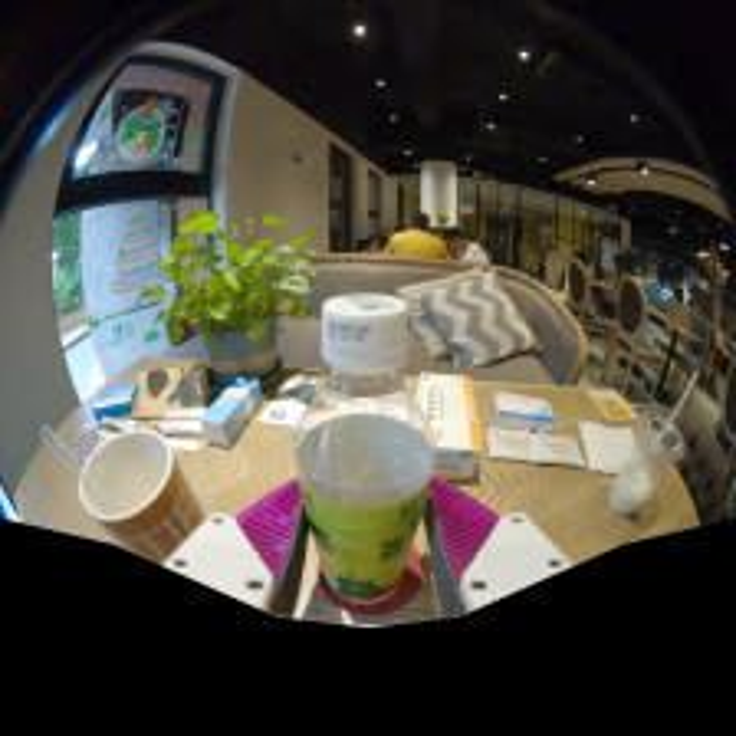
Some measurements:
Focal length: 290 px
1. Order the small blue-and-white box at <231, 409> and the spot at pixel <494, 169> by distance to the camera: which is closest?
small blue-and-white box at <231, 409>
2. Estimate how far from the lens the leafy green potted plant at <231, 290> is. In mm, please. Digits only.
356
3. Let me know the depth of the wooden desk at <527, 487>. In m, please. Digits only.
0.27
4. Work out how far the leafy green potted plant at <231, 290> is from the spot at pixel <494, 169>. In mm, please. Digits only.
6086
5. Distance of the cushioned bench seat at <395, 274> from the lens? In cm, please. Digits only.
134
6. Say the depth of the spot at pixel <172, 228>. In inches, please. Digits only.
47
